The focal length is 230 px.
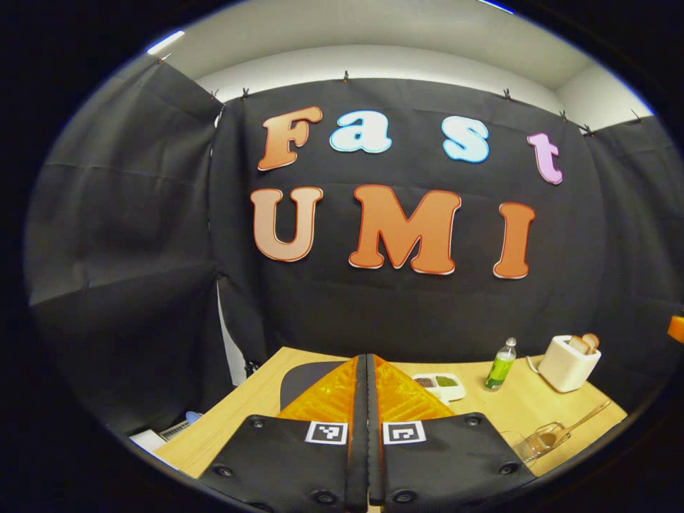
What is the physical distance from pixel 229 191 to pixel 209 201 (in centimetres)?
11.6

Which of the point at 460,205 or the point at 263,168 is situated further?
the point at 263,168

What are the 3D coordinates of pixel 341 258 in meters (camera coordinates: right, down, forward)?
(-0.002, 0.007, 0.806)

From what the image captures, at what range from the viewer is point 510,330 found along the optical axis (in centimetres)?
67.8

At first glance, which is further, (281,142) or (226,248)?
(226,248)

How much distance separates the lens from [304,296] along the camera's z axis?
87.6cm

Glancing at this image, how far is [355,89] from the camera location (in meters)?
0.737

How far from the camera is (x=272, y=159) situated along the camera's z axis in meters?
0.837

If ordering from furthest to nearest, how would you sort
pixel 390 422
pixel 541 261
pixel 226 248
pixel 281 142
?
pixel 226 248 > pixel 281 142 > pixel 541 261 > pixel 390 422

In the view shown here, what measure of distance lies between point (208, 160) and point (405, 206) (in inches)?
37.55

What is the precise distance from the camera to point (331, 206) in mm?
793

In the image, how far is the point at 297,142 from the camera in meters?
0.806

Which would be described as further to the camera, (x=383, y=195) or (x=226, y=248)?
(x=226, y=248)

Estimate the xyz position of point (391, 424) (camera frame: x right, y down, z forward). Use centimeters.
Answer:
(1.7, 7.1, 6.2)

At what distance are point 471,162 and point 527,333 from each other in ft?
2.668

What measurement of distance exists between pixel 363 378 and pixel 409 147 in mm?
840

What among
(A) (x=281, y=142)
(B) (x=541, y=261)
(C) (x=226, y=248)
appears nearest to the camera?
(B) (x=541, y=261)

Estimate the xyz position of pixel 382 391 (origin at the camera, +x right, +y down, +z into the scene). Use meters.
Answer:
(0.019, 0.076, 0.093)

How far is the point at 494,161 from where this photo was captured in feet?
2.124

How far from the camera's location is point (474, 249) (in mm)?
699

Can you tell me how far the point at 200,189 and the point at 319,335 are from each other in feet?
2.974

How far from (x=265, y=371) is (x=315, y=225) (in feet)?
2.021

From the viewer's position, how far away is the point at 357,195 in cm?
76.3
